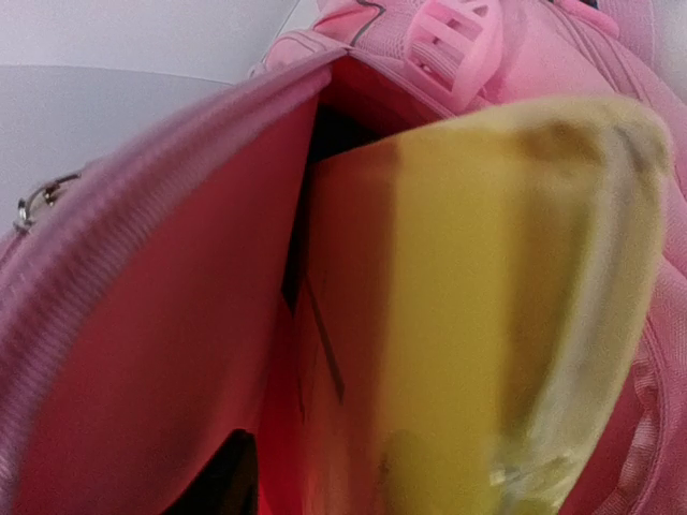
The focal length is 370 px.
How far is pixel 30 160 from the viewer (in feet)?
1.55

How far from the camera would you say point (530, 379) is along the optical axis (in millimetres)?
62

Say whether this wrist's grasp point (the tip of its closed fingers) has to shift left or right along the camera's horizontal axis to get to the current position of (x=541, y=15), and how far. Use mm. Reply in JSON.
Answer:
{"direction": "right", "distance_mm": 72}

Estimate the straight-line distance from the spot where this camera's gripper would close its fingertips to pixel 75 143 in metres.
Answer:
0.68

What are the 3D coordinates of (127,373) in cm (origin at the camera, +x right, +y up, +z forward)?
(-4.1, -2.3, 6.3)

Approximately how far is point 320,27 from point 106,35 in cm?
51.3

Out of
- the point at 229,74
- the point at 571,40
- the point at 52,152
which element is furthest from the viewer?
the point at 229,74

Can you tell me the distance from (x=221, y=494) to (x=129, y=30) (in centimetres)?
68.1

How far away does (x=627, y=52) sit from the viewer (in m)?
0.09

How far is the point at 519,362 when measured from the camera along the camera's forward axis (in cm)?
6.4

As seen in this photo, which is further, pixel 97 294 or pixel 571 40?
pixel 571 40

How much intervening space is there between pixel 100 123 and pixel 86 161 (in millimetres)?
78

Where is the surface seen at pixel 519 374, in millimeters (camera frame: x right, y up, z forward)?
(35, -23, 63)

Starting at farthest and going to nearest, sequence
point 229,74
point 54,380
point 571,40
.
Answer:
point 229,74
point 571,40
point 54,380

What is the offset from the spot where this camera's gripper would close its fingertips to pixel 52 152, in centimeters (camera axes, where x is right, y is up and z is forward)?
(-49.6, 23.5, 40.1)

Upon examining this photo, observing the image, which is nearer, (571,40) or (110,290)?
(110,290)

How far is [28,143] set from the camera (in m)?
0.47

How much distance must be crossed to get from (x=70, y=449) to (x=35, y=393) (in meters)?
0.01

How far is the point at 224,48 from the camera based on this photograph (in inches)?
22.66

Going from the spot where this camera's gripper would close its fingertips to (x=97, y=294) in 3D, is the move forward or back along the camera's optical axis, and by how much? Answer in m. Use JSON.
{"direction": "back", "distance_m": 0.040}

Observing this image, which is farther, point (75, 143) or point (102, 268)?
point (75, 143)

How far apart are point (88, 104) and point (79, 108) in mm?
18

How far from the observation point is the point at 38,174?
479 mm

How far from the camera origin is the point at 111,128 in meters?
0.56

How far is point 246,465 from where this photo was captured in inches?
3.20

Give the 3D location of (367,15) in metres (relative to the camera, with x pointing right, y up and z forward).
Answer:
(0.018, 0.138, 0.179)

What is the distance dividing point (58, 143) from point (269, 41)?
0.42 meters
